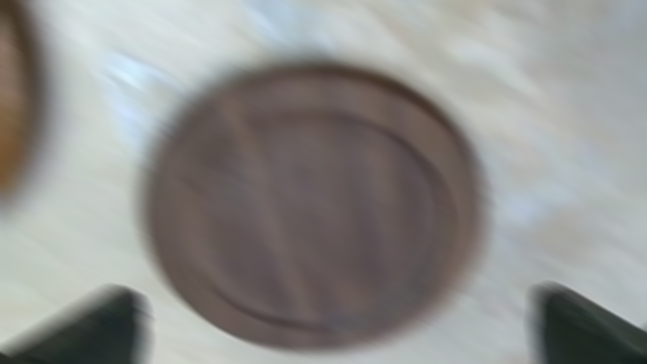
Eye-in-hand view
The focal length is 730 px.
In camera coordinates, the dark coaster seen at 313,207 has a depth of 7.4 inches.
